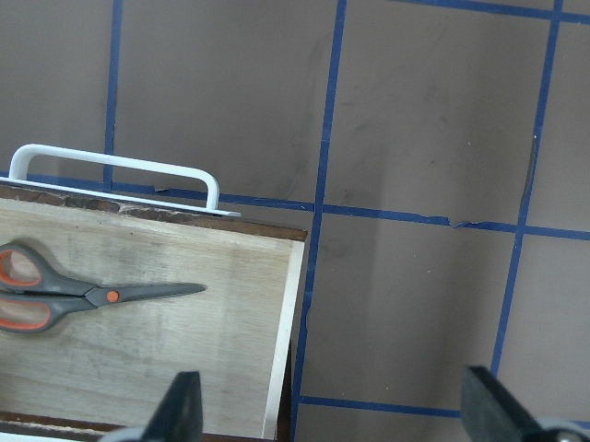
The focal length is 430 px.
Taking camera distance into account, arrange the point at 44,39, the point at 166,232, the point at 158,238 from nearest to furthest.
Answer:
the point at 166,232 → the point at 158,238 → the point at 44,39

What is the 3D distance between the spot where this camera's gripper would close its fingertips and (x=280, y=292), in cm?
20.8

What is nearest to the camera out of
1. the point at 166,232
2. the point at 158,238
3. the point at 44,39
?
the point at 166,232

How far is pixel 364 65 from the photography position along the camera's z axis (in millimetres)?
474

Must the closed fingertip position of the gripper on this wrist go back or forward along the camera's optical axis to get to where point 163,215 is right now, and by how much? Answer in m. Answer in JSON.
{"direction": "forward", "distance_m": 0.146}

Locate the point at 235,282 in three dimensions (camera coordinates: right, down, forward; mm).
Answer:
(-55, 55, 366)

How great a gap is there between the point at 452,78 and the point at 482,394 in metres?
0.421

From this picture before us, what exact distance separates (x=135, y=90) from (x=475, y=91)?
1.250ft

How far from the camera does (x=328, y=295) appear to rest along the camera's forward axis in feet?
1.669

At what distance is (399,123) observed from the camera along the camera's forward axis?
48.2 centimetres

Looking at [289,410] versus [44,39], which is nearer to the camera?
[289,410]

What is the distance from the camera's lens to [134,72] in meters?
0.473

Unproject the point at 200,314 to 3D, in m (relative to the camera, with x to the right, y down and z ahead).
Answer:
(-0.086, 0.083, 0.367)

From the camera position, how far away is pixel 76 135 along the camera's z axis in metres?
0.483

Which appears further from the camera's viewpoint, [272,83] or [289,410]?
[272,83]

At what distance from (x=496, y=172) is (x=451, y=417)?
30.7 centimetres

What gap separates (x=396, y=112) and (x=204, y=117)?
0.713 ft

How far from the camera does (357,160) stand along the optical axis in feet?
1.600

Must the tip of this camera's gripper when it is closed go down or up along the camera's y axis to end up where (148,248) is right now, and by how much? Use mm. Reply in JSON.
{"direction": "up", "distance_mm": 35}

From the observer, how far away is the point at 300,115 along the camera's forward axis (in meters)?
0.481

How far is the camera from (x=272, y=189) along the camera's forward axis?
1.613 feet

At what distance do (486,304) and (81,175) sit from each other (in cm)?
49.9

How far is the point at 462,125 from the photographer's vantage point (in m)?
0.483

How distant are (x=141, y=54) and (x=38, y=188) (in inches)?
8.61

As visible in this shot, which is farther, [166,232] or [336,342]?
[336,342]

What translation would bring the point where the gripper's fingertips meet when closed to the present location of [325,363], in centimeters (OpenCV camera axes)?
(2.0, 11.7, 36.0)

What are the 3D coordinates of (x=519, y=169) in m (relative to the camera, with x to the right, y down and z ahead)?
(0.252, -0.056, 0.490)
